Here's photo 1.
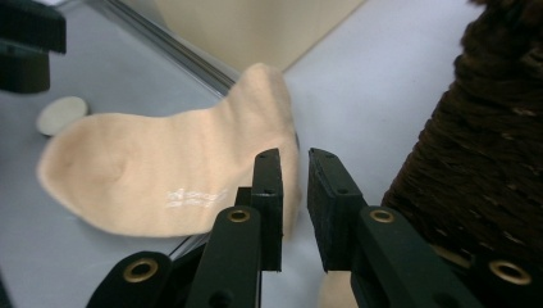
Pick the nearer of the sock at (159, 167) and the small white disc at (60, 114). The sock.
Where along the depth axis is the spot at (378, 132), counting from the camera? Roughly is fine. 0.17 meters.
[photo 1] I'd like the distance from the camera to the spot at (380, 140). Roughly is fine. 0.17 meters.
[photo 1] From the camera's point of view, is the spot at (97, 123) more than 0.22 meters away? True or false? False.
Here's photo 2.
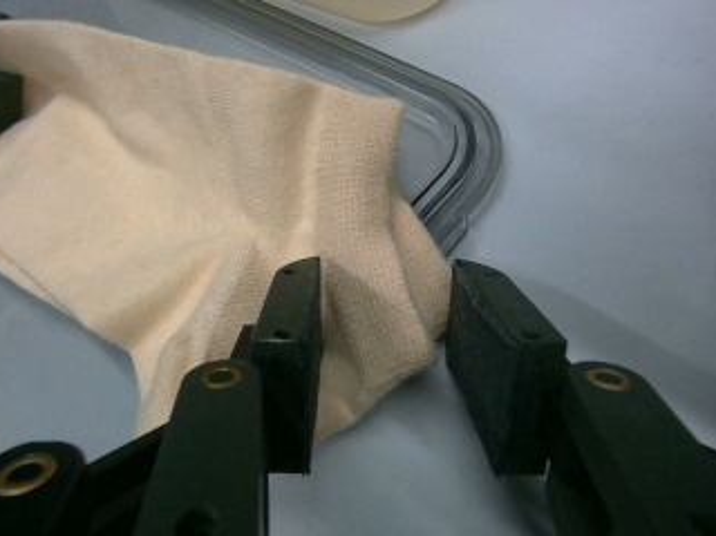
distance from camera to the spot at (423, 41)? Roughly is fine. 0.16 meters.
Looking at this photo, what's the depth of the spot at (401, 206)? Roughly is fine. 0.10 meters.
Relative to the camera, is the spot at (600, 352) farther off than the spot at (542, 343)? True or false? True.
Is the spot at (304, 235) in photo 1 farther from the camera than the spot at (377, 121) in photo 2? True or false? True.
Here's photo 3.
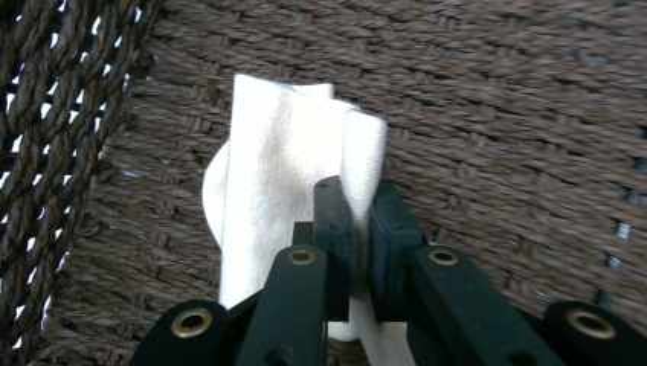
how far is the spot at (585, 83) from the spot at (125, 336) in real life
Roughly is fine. 0.19 meters.
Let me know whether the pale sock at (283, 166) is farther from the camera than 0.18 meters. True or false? False.
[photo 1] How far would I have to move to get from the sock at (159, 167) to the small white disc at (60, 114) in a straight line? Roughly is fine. 0.10 meters.
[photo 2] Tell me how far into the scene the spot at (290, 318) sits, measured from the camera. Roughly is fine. 0.08 meters.
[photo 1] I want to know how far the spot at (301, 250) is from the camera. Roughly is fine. 0.14 meters.
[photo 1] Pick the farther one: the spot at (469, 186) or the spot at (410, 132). The spot at (410, 132).
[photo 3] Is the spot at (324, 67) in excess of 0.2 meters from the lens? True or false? False.
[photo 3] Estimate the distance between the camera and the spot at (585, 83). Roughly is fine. 0.11 meters.
